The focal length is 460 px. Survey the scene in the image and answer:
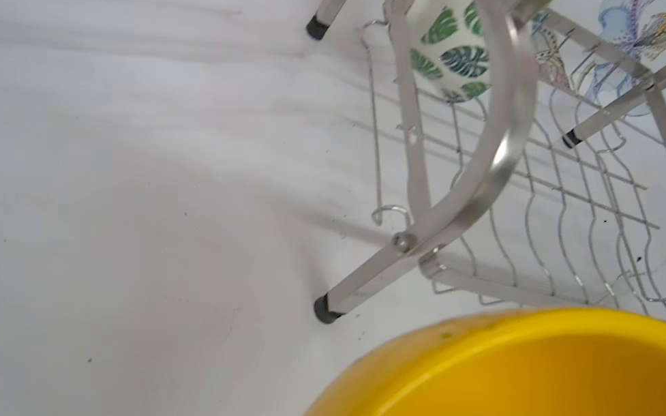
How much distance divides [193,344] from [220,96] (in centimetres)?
16.2

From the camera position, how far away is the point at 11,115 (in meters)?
0.23

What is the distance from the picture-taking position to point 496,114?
194mm

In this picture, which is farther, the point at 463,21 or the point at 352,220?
the point at 352,220

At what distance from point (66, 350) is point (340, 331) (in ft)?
0.51

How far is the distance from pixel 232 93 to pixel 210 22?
0.194ft

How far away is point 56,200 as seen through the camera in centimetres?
21.9

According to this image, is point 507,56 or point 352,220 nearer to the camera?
point 507,56

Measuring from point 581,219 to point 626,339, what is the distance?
442mm

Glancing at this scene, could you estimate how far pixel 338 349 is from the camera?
0.892ft

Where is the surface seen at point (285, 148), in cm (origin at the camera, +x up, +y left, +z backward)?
(3.7, 3.6, -32.3)

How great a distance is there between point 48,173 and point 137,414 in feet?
0.41

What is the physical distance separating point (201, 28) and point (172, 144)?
0.10 meters

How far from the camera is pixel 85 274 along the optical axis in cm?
21.1

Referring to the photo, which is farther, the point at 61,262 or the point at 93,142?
the point at 93,142

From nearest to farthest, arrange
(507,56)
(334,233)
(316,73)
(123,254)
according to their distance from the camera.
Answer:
(507,56)
(123,254)
(334,233)
(316,73)

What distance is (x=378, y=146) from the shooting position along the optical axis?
378 millimetres

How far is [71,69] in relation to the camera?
0.852ft

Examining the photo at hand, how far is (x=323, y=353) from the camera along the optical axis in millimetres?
265

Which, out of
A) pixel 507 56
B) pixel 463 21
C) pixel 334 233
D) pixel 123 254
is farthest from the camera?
pixel 334 233

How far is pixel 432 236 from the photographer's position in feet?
0.68

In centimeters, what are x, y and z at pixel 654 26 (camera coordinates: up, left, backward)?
(18.8, -35.8, -62.2)

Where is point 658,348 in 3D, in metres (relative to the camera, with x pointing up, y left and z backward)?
(-0.024, -0.056, -0.089)
